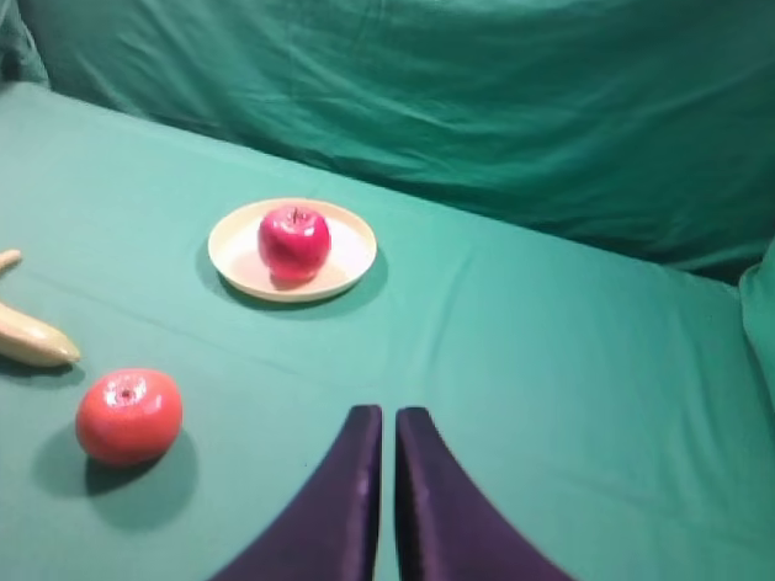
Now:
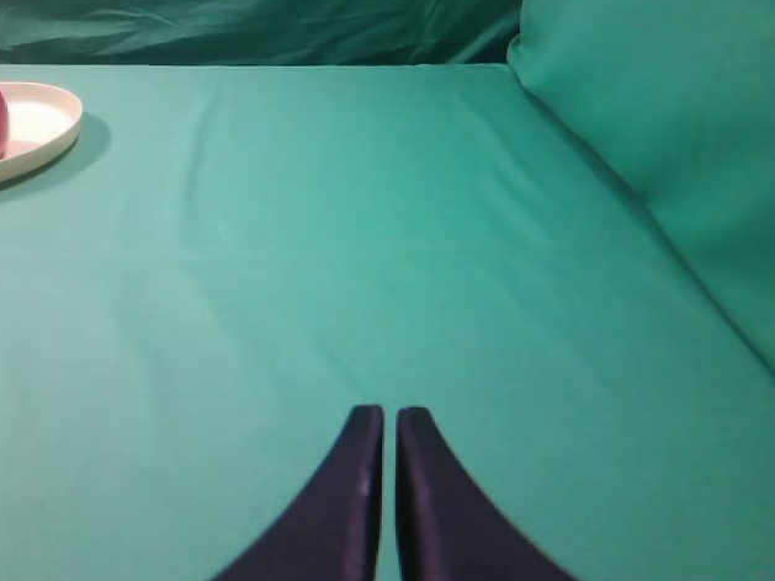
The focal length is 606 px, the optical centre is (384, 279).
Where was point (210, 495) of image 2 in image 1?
out of view
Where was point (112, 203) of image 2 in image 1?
[380, 347]
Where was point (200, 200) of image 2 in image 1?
[440, 365]
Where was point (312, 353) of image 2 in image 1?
hidden
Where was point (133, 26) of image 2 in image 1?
[425, 166]
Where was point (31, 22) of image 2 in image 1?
[354, 143]
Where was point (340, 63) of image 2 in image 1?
[581, 236]
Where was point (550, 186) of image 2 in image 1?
[729, 455]
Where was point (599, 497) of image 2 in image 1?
out of view
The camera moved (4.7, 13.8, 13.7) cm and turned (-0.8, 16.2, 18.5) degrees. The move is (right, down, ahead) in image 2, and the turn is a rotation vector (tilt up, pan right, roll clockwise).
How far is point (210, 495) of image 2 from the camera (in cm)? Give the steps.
Match in image 1: out of view, so can't triangulate
Estimated depth ≈ 25.6 cm
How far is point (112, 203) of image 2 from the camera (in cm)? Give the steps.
Match in image 1: (380, 347)
Lens distortion: small
Without the rotation = (380, 347) rotated by (0.8, -16.2, -18.5) degrees = (229, 367)
Disparity in y = 367 − 203 = 164 px
Pixels from centre = 367 − 279 = 88 px
Depth = (focal length × move down − pixels from centre × move ahead) ÷ disparity = (606 × 13.8 − 88 × 13.7) ÷ 164 = (8362.8 − 1205.6) ÷ 164 = 7157.2 ÷ 164 = 43.6 cm
